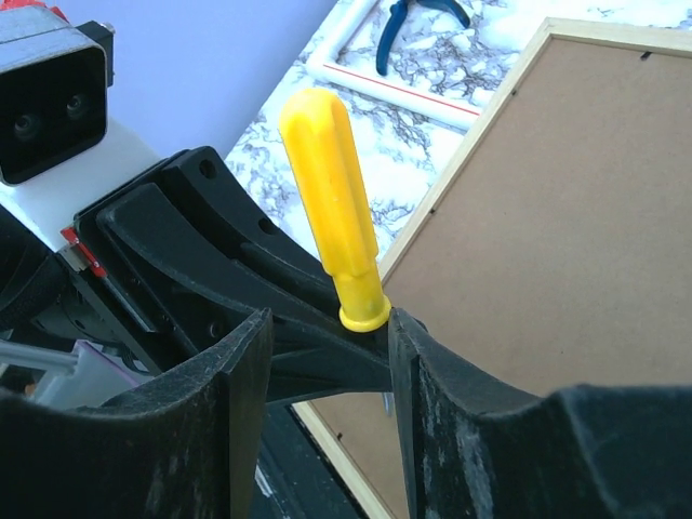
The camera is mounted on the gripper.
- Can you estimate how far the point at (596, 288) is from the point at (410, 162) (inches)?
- 9.6 in
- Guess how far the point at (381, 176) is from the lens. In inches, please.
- 19.3 in
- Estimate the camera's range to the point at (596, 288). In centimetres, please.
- 29.4 cm
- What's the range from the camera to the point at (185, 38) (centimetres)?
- 63.9 cm
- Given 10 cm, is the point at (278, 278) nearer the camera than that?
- No
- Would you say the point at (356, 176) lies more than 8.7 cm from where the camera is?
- Yes
